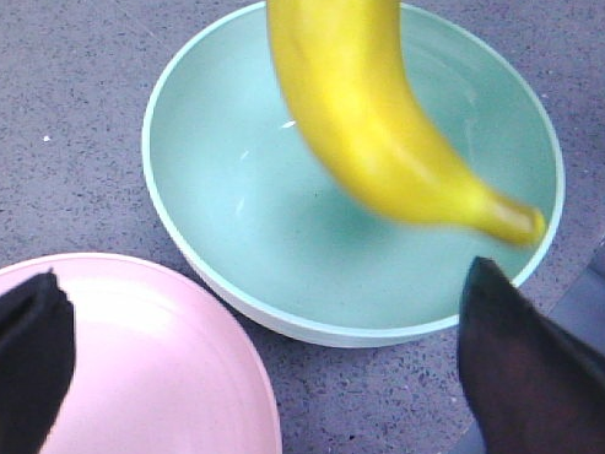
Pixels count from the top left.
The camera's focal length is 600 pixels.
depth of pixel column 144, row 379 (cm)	30.7
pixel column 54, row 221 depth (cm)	35.0
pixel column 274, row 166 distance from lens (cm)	36.7
